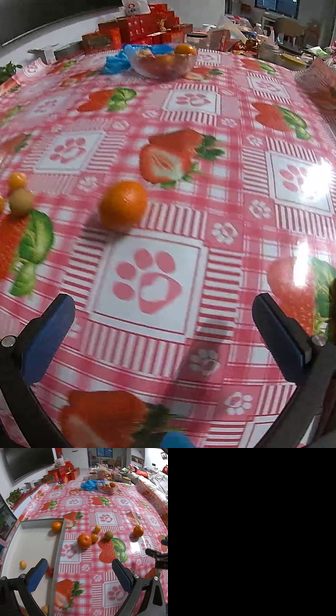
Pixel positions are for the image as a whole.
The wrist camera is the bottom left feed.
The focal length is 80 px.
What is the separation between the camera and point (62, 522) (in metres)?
0.254

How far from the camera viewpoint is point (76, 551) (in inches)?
8.53

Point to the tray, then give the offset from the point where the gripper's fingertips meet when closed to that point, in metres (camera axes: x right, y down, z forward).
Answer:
(58, 551), offset (-0.055, 0.005, 0.054)

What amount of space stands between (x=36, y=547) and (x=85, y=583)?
185 millimetres

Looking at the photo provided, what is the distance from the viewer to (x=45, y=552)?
0.698ft

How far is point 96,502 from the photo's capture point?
0.349m

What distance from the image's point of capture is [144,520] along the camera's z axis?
10.87 inches

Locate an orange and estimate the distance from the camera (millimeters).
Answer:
(56, 527), 235 millimeters

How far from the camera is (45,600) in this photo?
12.8 centimetres

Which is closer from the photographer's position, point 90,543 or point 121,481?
point 90,543

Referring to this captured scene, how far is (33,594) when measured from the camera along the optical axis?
13.2cm

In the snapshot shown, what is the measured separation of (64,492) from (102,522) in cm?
32.5

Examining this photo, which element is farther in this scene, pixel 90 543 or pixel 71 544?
pixel 71 544

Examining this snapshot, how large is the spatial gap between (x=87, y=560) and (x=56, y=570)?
85 mm

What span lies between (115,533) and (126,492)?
371mm

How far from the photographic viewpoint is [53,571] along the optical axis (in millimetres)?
164

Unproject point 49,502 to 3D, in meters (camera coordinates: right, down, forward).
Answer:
(-0.187, -0.162, 0.386)

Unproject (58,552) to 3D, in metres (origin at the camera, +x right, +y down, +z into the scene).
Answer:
(-0.062, 0.049, 0.184)

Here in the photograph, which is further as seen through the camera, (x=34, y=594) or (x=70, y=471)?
(x=70, y=471)
